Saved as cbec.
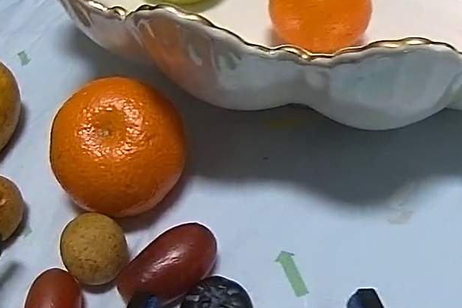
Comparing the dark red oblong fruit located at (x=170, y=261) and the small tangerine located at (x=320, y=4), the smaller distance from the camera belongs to the dark red oblong fruit.
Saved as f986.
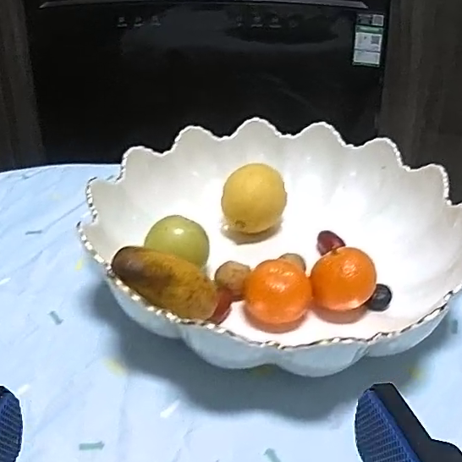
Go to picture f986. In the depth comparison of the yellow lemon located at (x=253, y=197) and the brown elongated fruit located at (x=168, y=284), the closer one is the brown elongated fruit.
